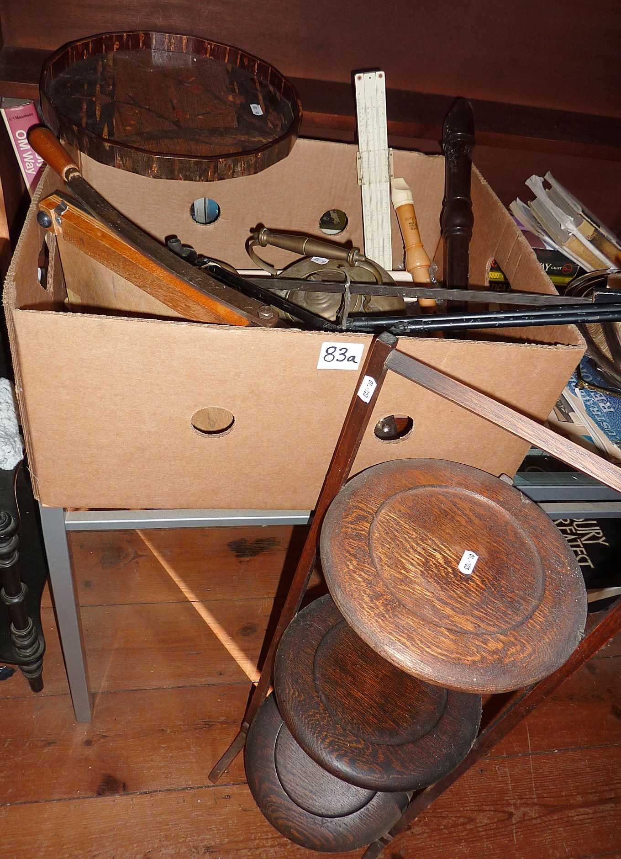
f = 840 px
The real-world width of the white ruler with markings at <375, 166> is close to 3.8 centimetres.
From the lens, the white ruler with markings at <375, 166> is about 102.4 centimetres away.
